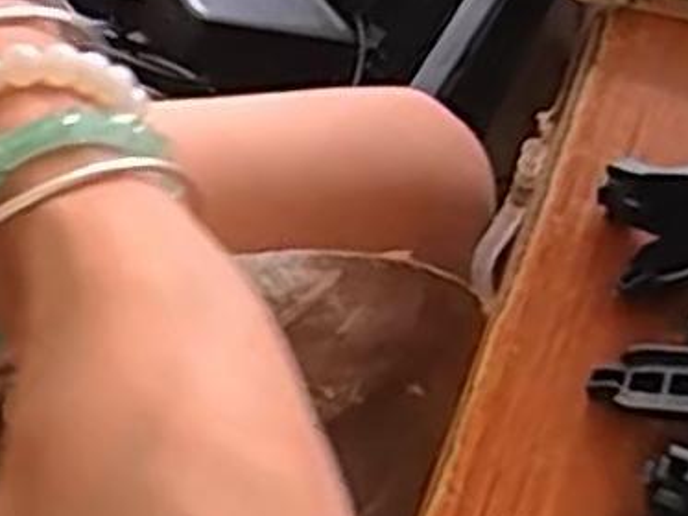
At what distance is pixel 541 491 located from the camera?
283 millimetres

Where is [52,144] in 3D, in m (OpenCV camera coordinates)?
(-0.050, -0.019, 0.218)

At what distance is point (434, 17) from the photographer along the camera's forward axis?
0.811 meters

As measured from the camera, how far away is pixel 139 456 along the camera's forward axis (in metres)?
0.176

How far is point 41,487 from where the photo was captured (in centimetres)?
17.7

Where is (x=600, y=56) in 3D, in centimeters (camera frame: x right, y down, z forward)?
(7.1, -5.6, 35.5)

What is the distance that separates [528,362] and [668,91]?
98 millimetres

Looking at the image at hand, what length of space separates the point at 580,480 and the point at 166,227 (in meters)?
0.120

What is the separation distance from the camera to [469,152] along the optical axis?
482 millimetres

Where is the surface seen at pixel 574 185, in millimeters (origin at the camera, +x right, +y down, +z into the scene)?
(59, -19, 326)

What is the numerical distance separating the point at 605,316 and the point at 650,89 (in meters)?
0.075

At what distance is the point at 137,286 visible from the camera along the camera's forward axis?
0.194 metres

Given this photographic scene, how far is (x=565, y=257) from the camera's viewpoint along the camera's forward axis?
317 millimetres

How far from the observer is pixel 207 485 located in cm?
17.6

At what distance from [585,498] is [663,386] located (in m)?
0.031

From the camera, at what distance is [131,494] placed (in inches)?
6.81
